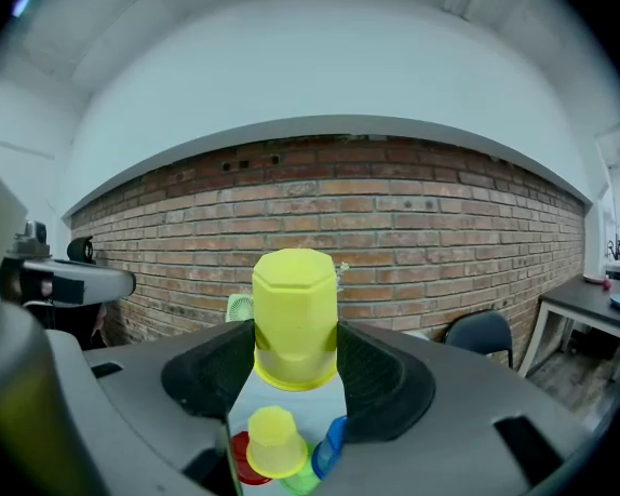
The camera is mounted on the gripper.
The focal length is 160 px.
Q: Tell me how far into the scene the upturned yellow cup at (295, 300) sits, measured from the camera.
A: Depth: 0.082 m.
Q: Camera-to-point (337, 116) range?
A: 0.373 m.
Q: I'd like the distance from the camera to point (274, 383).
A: 0.089 m.
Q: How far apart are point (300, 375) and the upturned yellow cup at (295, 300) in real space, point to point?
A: Looks like 0.052 m.
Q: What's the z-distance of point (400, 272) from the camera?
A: Around 0.511 m.
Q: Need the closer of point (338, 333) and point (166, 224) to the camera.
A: Point (338, 333) is nearer.
